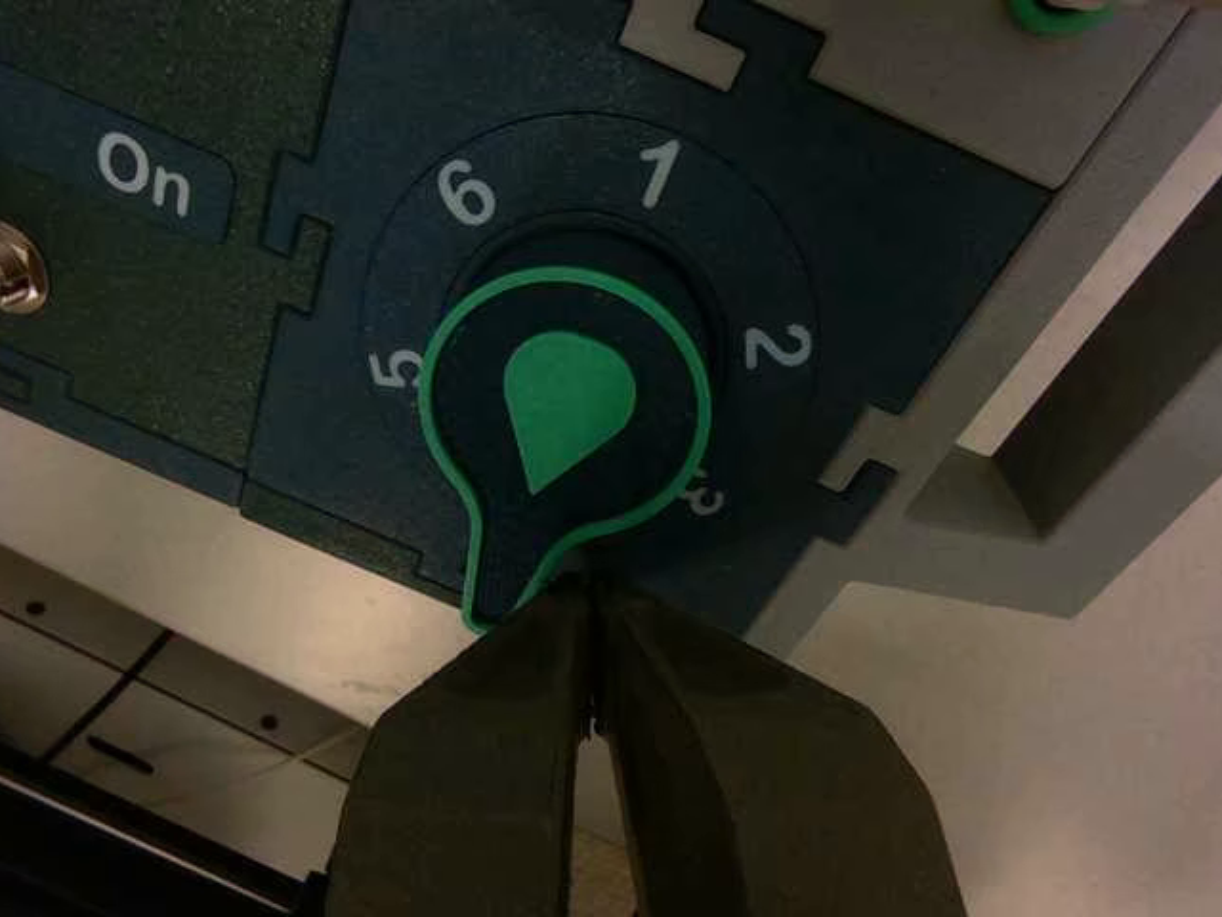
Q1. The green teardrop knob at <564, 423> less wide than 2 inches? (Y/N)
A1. Y

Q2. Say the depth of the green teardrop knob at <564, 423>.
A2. 115 millimetres

